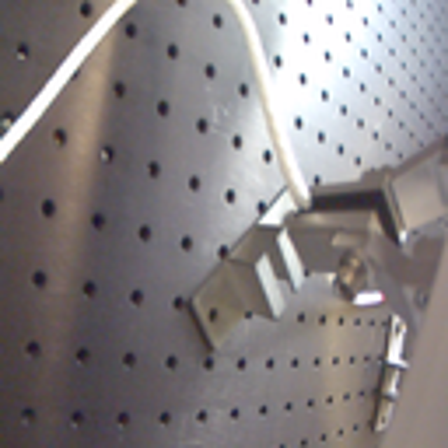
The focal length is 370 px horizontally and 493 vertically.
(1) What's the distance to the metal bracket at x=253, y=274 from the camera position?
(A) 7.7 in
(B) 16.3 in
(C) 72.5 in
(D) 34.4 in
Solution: A
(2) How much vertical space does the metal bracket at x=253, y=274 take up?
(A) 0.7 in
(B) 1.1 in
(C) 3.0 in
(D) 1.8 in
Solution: B
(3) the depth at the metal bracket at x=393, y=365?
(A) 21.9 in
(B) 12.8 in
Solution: B
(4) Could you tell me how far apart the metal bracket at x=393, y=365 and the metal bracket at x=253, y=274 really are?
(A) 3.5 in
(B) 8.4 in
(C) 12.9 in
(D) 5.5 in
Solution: B
